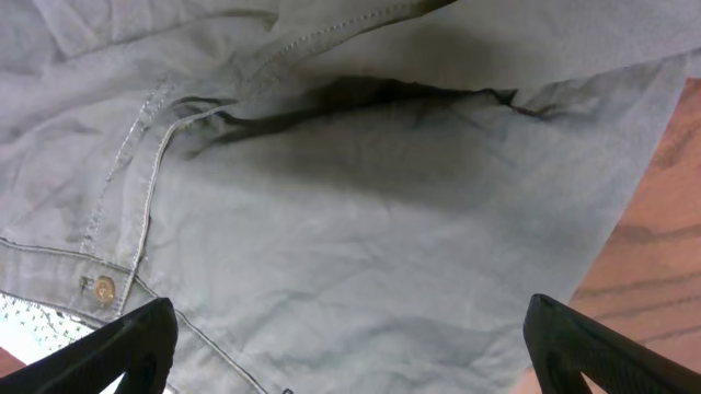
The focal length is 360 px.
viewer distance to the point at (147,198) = 0.214 meters
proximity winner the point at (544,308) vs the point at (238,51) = the point at (544,308)
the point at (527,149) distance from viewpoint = 0.195 meters
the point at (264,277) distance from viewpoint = 0.212 meters
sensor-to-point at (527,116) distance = 0.197 meters
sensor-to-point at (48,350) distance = 0.221 meters
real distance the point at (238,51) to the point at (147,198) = 0.103 meters
